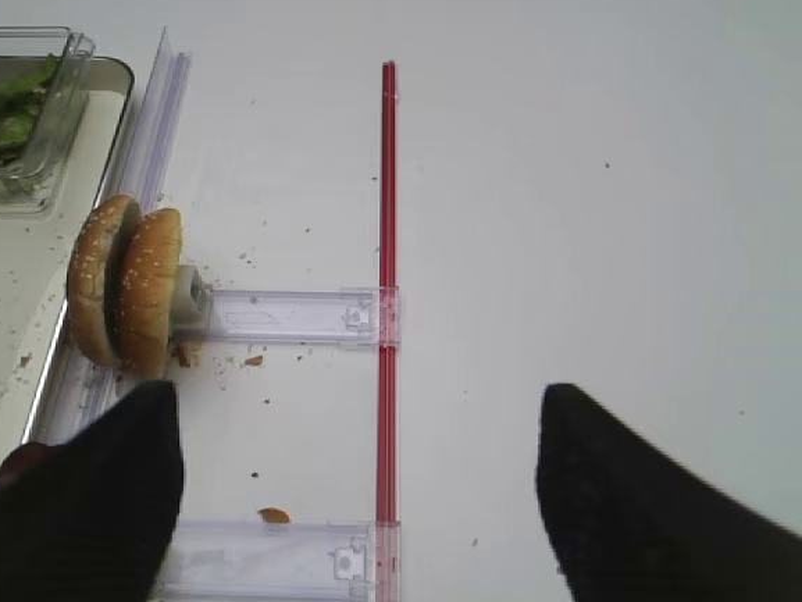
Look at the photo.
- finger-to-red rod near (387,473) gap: 256 millimeters
